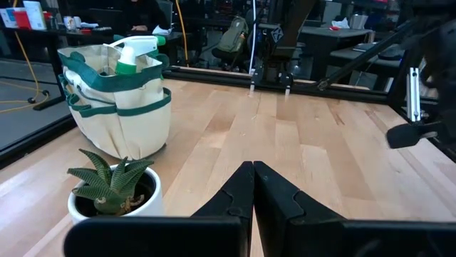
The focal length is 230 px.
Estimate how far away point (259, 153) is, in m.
0.417
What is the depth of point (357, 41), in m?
1.342
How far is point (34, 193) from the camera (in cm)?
29.5
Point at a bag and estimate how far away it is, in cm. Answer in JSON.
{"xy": [119, 104], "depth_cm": 26.8}
